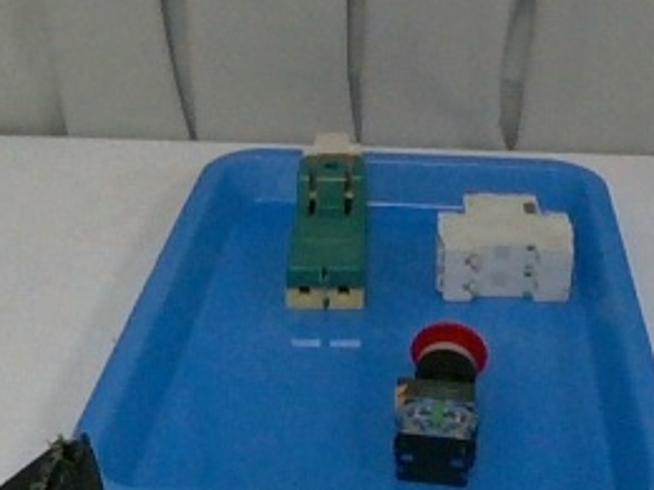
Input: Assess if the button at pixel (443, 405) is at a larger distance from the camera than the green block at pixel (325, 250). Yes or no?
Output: no
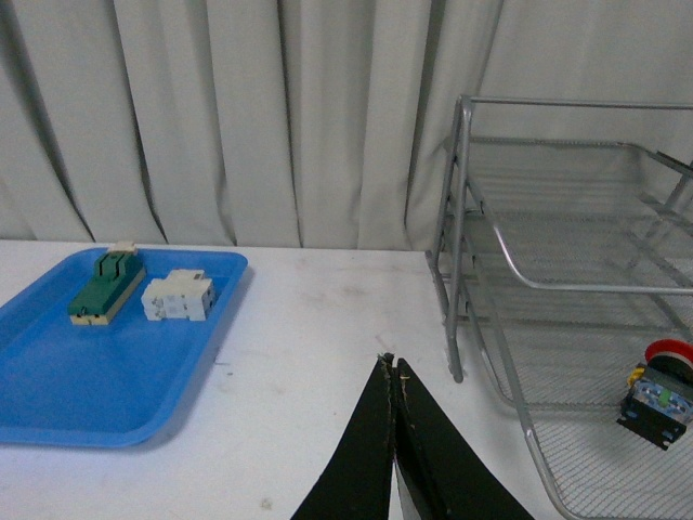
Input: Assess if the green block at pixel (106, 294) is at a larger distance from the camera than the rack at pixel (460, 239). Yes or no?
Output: yes
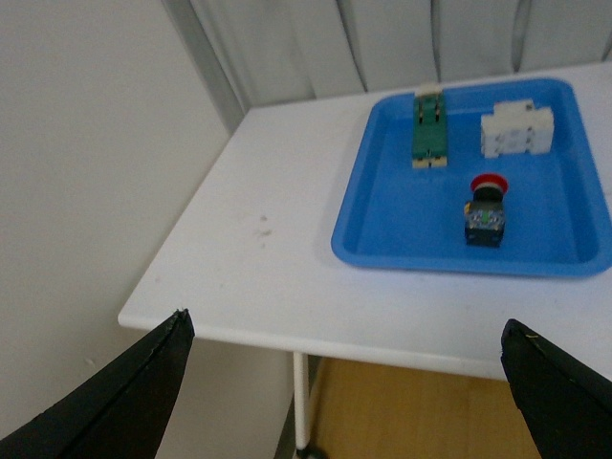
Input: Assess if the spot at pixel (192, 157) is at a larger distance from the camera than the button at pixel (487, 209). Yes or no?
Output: yes
